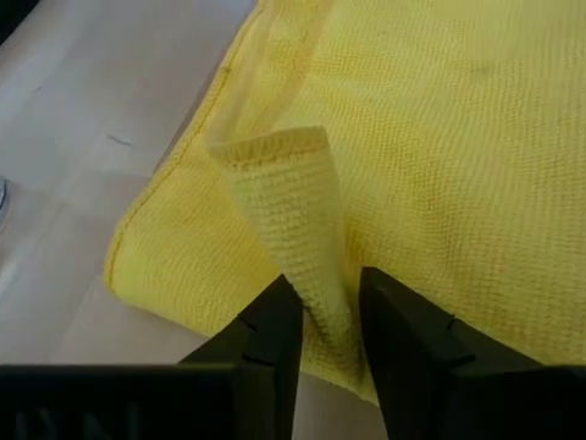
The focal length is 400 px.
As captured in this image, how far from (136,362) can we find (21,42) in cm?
31.2

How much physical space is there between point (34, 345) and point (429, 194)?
16.0cm

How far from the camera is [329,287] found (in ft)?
0.302

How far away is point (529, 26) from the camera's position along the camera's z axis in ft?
0.483

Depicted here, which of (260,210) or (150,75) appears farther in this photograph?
(150,75)

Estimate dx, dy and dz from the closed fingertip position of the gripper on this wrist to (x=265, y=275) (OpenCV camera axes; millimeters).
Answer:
(-19, -2, 18)

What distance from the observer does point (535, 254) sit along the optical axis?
0.345 ft

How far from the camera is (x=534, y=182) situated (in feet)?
0.379

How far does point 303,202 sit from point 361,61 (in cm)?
10.6

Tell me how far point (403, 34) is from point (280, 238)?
0.410 ft

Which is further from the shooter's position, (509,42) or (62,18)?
(62,18)

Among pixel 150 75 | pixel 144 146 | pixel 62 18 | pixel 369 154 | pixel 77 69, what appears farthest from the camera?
pixel 62 18

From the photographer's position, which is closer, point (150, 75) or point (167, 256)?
point (167, 256)

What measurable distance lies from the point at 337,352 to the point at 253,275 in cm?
4.0

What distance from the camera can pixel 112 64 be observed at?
0.252 meters

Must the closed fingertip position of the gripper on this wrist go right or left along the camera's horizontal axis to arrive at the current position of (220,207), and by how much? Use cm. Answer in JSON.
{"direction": "left", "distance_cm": 3.7}

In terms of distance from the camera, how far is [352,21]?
0.180m

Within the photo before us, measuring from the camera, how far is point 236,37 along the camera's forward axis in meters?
0.203

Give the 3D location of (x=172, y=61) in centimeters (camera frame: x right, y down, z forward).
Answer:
(-7.0, -9.2, 23.0)

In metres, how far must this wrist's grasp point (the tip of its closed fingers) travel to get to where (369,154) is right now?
0.054

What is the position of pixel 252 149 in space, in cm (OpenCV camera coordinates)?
(-0.8, -1.4, 8.0)

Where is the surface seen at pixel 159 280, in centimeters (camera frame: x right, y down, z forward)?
(-4.7, 2.1, 13.9)

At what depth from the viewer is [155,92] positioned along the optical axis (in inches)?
8.64

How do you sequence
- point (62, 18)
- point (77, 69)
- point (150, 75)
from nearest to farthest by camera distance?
point (150, 75)
point (77, 69)
point (62, 18)

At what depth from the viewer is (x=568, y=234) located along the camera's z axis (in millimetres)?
105

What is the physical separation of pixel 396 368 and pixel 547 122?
96 mm

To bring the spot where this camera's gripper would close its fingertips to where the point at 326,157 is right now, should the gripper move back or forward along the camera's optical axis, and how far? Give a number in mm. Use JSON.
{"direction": "back", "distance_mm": 25}
